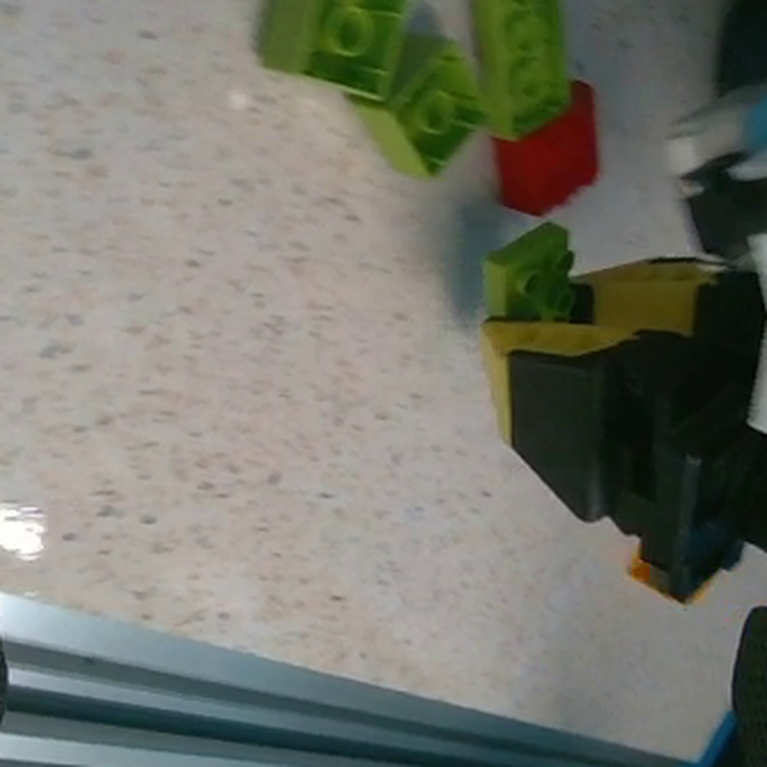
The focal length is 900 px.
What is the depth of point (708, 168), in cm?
20.7
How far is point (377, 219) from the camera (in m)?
0.301
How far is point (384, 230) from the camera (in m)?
0.304
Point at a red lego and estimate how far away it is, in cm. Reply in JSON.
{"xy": [547, 164], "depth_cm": 31.9}
